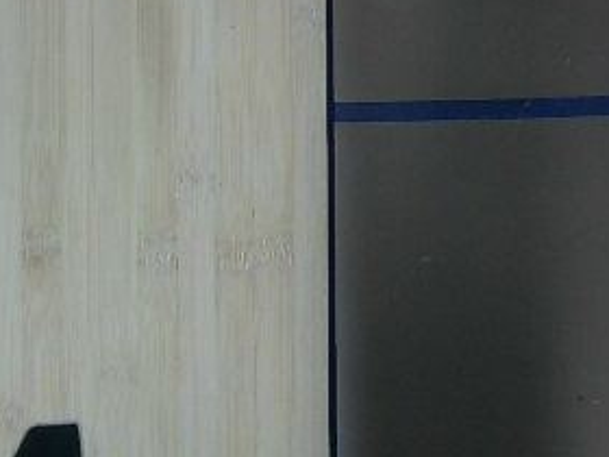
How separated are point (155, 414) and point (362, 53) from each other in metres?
0.205

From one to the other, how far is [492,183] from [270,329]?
13.2 centimetres

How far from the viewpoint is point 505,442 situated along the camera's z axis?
1.723 feet

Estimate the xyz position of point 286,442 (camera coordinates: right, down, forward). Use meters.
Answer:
(-0.009, 0.104, 0.509)

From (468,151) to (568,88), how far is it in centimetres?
5.8

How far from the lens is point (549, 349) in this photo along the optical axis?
51.8 cm

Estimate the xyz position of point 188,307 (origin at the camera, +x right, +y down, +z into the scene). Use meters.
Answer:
(-0.057, 0.039, 0.500)

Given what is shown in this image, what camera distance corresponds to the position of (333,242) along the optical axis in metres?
0.510

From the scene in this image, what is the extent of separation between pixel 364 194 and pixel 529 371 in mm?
121

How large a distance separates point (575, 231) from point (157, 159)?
0.690 ft

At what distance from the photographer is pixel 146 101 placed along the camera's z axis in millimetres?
487

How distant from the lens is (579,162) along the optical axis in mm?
504

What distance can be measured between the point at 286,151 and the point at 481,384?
15.4cm

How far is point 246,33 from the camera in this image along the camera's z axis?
48.2 centimetres

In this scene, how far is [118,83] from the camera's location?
0.485m

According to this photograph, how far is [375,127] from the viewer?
503 millimetres

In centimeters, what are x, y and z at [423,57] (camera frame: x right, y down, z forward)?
(5.9, -8.5, 49.8)

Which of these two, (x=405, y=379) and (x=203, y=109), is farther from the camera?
(x=405, y=379)

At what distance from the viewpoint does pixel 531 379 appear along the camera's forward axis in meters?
0.520
